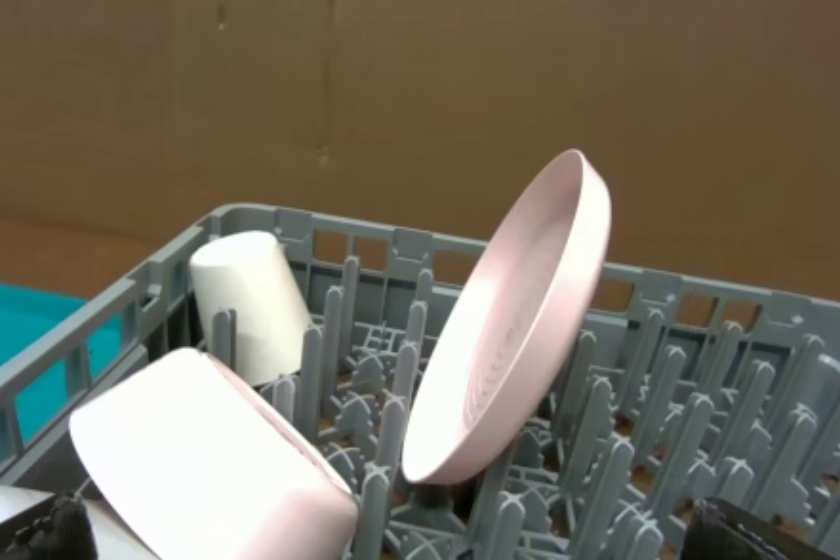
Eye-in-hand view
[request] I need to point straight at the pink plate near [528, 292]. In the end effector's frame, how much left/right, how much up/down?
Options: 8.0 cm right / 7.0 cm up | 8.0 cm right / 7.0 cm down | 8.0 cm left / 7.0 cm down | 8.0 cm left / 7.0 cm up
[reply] 8.0 cm right / 7.0 cm down
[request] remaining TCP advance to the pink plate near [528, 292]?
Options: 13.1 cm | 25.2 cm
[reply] 25.2 cm
